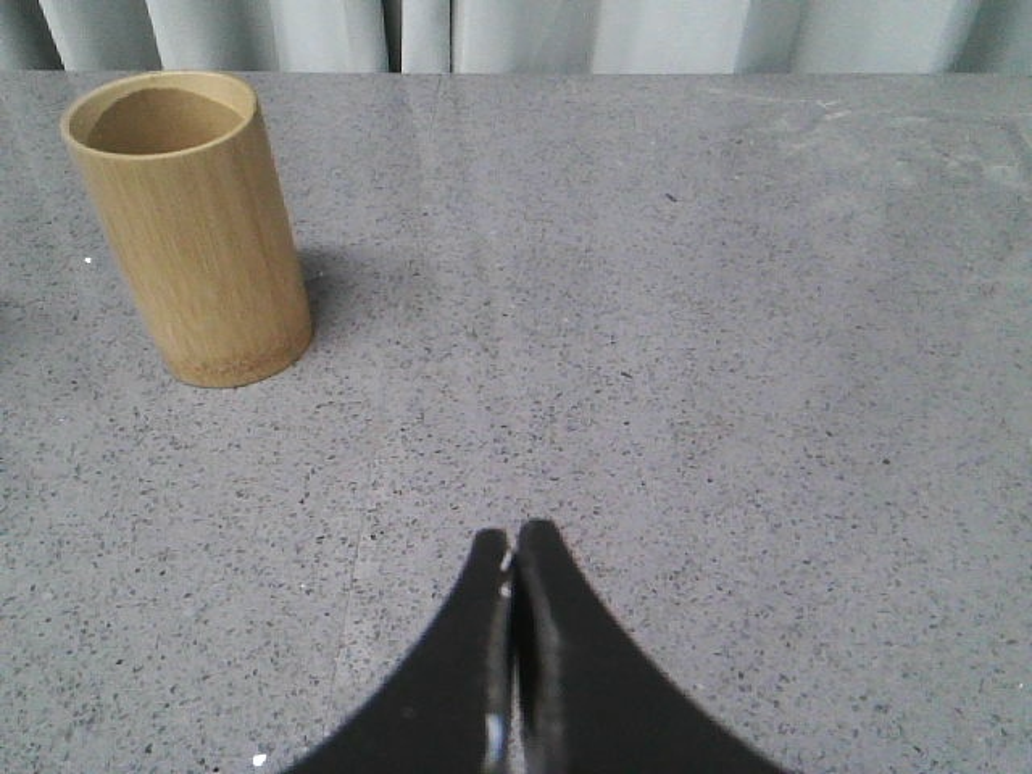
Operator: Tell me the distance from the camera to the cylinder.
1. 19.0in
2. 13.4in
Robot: 2
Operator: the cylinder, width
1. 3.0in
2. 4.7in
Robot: 1
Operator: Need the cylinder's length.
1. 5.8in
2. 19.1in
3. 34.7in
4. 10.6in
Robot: 1
